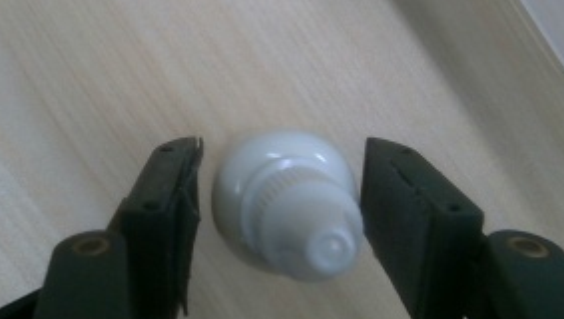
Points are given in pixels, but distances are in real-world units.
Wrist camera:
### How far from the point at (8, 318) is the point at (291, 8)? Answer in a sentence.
The distance is about 4in.

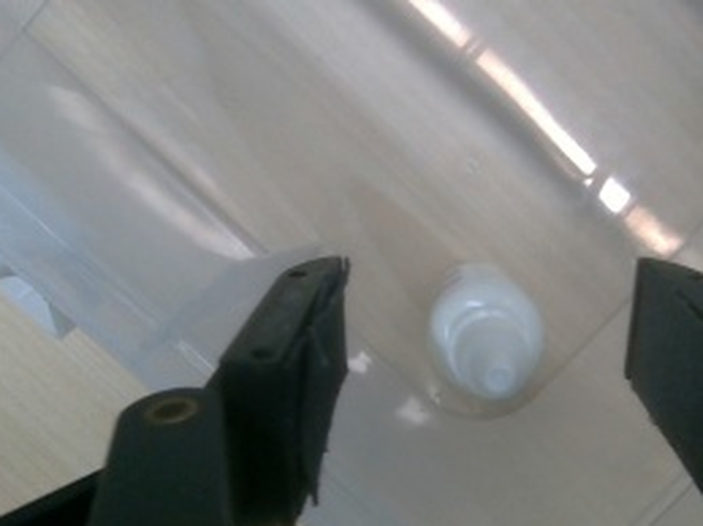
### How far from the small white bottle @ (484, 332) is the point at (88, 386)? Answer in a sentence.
The distance is about 6in.

